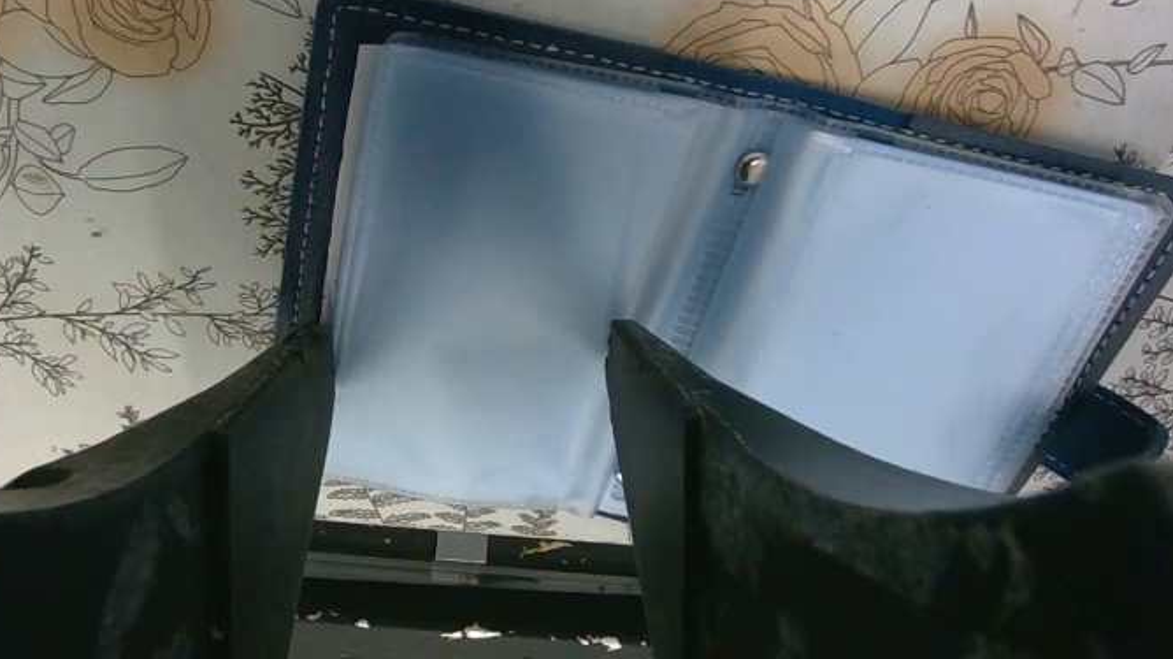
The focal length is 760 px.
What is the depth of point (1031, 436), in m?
0.15
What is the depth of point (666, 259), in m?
0.14
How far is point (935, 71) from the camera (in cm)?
13.2
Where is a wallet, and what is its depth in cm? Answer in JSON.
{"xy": [898, 267], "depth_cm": 13.6}
